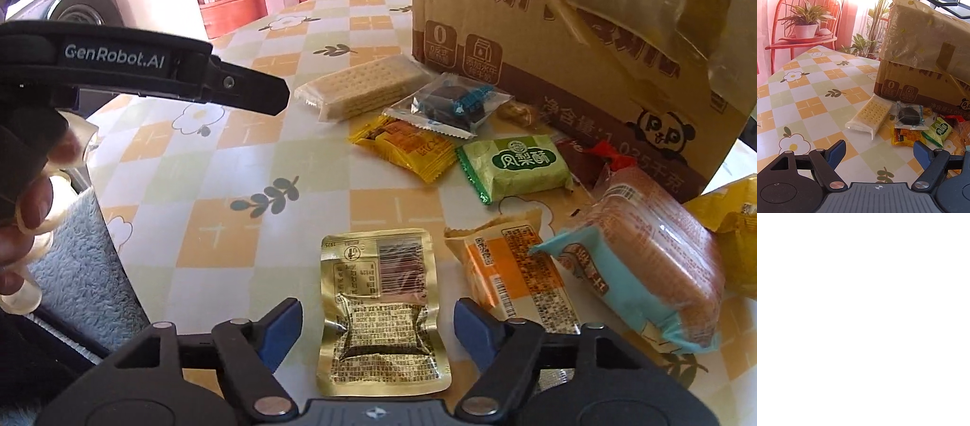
Give an estimate of the distance between the cardboard box located at (936, 59) and point (935, 75).
[A] 0.036 metres [B] 0.056 metres [C] 0.130 metres [D] 0.085 metres
[A] 0.036 metres

If I'm looking through this camera, how far away is the cracker pack located at (871, 115)?
[A] 0.123 metres [B] 0.575 metres [C] 0.266 metres
[C] 0.266 metres

Tell me the distance between the camera and the cardboard box located at (936, 59).
[A] 0.383 metres [B] 0.590 metres [C] 0.249 metres
[C] 0.249 metres

